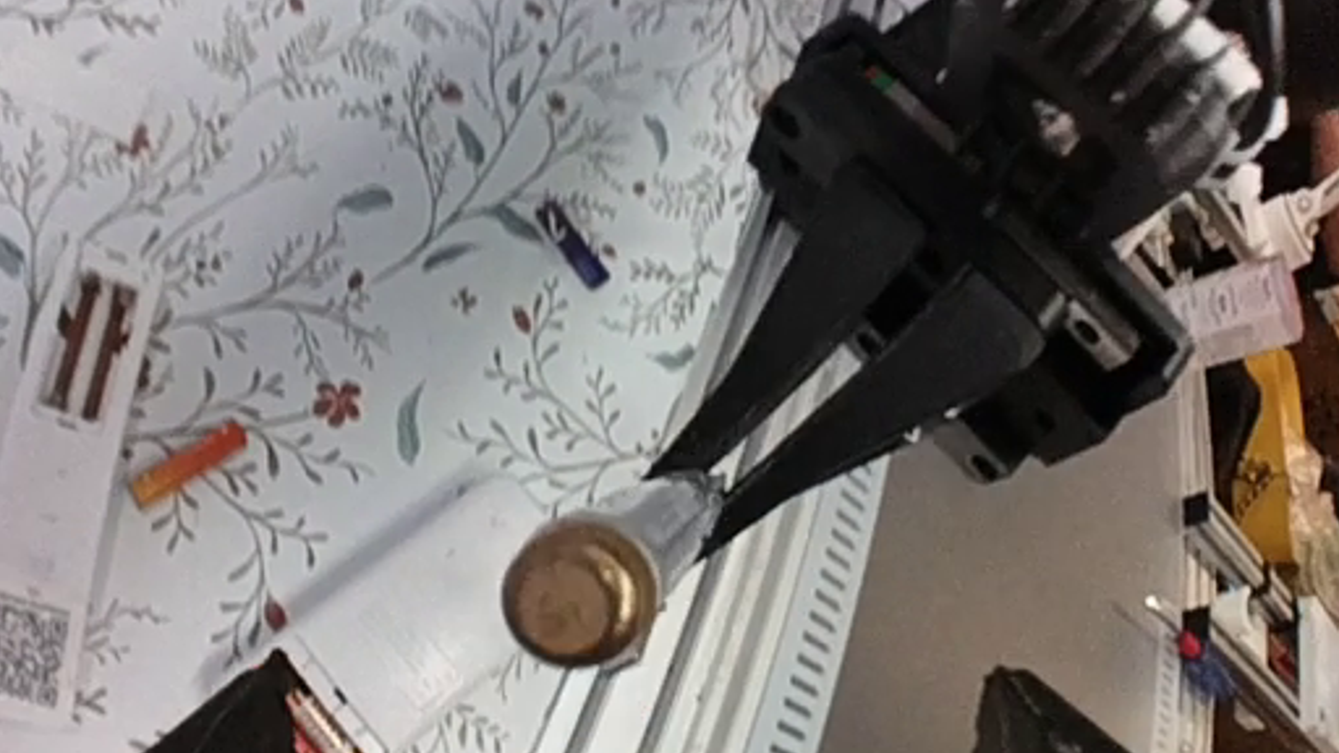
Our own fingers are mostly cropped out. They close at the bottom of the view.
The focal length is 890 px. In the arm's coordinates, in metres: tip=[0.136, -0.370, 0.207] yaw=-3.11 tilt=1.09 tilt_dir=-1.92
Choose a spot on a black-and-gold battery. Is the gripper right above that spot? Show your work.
Black-and-gold battery: at (579, 589)
Going straight down, the gripper lands at: (260, 710)
Offset right in the image ≈ -0.022 m (measured parallel to the ground, though from here the point appears right of the landing spot)
Offset up in the image ≈ 0.011 m
Image right, in the arm's axes = (cos(yaw), sin(yaw)) = (cos(-3.11), sin(-3.11)) = (-1.000, -0.032)
Image up, in the arm's axes = (-sin(yaw), cos(yaw)) = (0.032, -1.000)
Move = offset right × image right + offset up × image up = -0.022 × (-1.000, -0.032) + 0.011 × (0.032, -1.000) = (0.022, -0.010) m
Target = tip + move = (0.136, -0.370) + (0.022, -0.010) = (0.158, -0.380) m
Distance to move = √(0.022² + (-0.010)²) = 0.024 m
Lined up (within 0.02 m)? 0.024 ≥ 0.02, so no
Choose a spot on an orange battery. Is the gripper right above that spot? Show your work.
Orange battery: at (226, 443)
Going straight down, the gripper lands at: (260, 710)
Offset right in the image ≈ -0.023 m
Offset up in the image ≈ 0.082 m
Image right, in the arm's axes = (cos(yaw), sin(yaw)) = (cos(-3.11), sin(-3.11)) = (-1.000, -0.032)
Image up, in the arm's axes = (-sin(yaw), cos(yaw)) = (0.032, -1.000)
Move = offset right × image right + offset up × image up = -0.023 × (-1.000, -0.032) + 0.082 × (0.032, -1.000) = (0.026, -0.081) m
Target = tip + move = (0.136, -0.370) + (0.026, -0.081) = (0.162, -0.451) m
Distance to move = √(0.026² + (-0.081)²) = 0.085 m
Lined up (within 0.02 m)? 0.085 ≥ 0.02, so no
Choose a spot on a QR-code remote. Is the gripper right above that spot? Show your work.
QR-code remote: at (22, 634)
Going straight down, the gripper lands at: (260, 710)
Offset right in the image ≈ -0.076 m
Offset up in the image ≈ 0.008 m
Image right, in the arm's axes = (cos(yaw), sin(yaw)) = (cos(-3.11), sin(-3.11)) = (-1.000, -0.032)
Image up, in the arm's axes = (-sin(yaw), cos(yaw)) = (0.032, -1.000)
Move = offset right × image right + offset up × image up = -0.076 × (-1.000, -0.032) + 0.008 × (0.032, -1.000) = (0.076, -0.006) m
Target = tip + move = (0.136, -0.370) + (0.076, -0.006) = (0.212, -0.376) m
Distance to move = √(0.076² + (-0.006)²) = 0.076 m
Lined up (within 0.02 m)? 0.076 ≥ 0.02, so no
